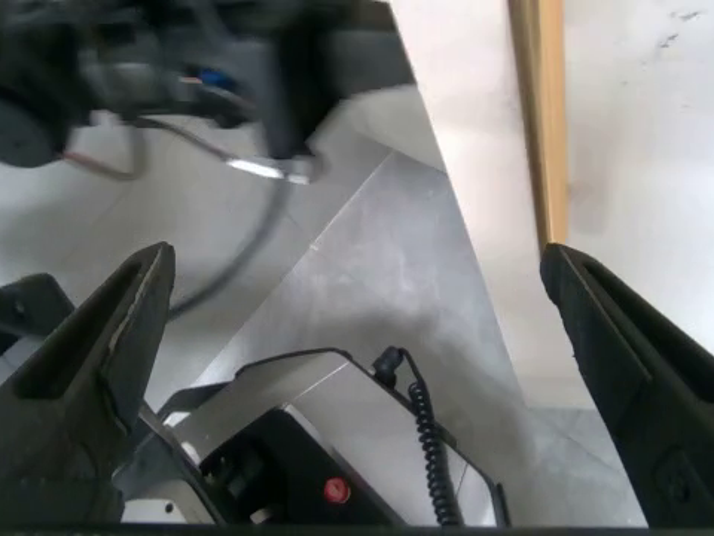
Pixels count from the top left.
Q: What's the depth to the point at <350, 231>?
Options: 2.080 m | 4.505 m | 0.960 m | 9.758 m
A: 0.960 m
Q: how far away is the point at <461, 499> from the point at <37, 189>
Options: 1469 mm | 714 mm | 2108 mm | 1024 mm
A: 714 mm
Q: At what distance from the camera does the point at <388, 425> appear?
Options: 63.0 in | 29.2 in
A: 29.2 in
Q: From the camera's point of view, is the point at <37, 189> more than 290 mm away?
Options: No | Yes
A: Yes
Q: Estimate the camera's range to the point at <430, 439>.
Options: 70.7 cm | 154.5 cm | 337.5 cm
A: 70.7 cm
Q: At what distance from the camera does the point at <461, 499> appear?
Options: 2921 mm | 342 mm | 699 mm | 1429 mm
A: 699 mm
